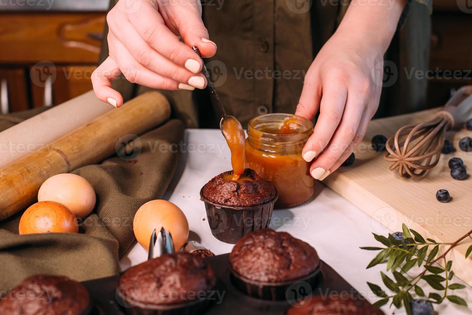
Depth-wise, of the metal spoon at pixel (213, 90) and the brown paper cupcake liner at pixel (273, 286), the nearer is the brown paper cupcake liner.
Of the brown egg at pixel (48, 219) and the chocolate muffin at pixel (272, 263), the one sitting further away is the brown egg.
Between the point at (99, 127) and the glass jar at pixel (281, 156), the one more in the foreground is the glass jar at pixel (281, 156).
